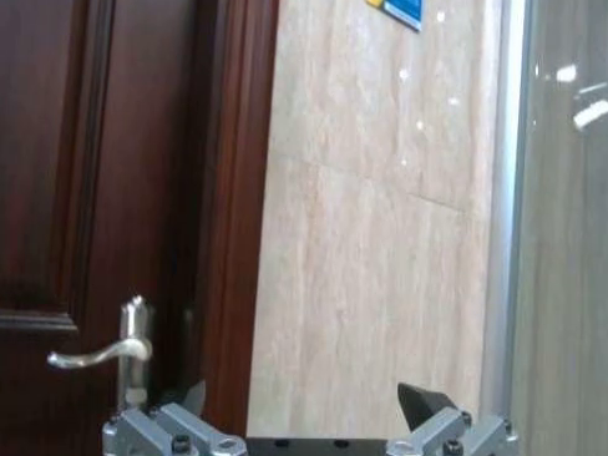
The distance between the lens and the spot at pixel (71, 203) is 47 cm.
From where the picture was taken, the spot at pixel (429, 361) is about 67 cm away.
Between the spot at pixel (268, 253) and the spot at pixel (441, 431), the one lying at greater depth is the spot at pixel (268, 253).
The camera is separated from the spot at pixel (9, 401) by 43 cm.
